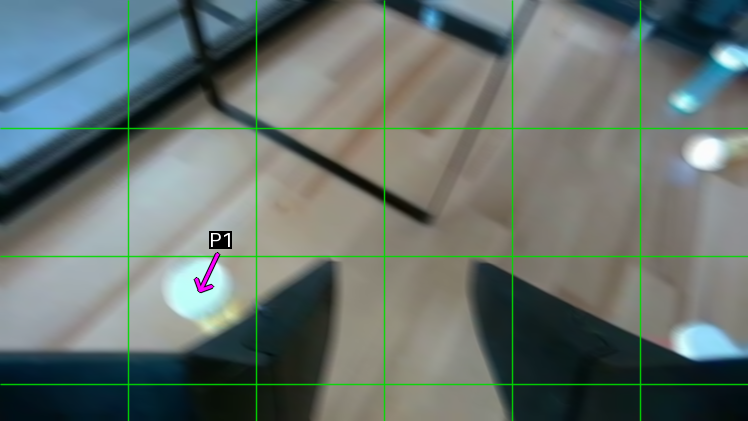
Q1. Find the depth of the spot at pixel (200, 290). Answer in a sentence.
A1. It's about 0.168m away.

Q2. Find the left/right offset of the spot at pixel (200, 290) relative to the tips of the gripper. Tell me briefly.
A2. About 0.089m to the left.

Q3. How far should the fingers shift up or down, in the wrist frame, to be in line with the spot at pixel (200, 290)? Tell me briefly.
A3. Looks like 0.034m down.

